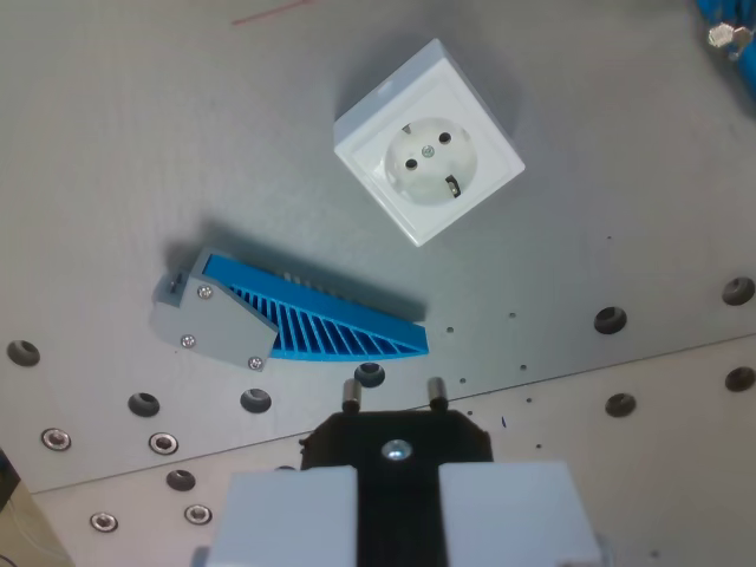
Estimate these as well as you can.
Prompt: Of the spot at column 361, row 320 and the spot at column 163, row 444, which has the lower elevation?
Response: spot at column 163, row 444

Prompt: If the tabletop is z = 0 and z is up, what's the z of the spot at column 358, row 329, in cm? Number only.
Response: 3.3

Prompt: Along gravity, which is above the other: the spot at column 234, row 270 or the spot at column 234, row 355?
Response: spot at column 234, row 355

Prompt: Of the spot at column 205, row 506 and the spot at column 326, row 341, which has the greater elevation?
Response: spot at column 326, row 341

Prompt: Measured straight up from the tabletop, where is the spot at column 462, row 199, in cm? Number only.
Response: 5.0

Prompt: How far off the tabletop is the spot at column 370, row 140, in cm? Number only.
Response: 5.0

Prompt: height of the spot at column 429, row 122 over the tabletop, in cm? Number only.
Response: 4.3

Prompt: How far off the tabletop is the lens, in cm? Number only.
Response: 35.0

